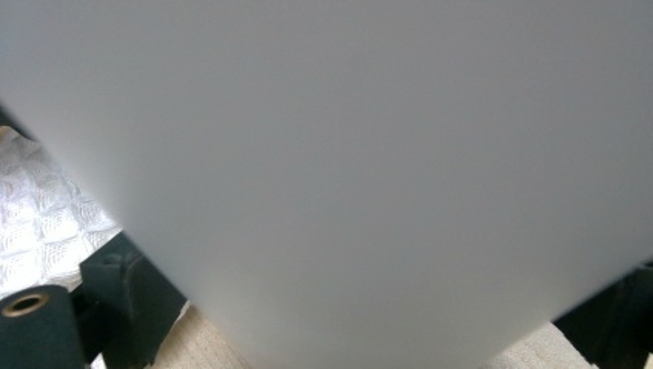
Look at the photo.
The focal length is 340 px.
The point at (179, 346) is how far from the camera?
9.6 cm
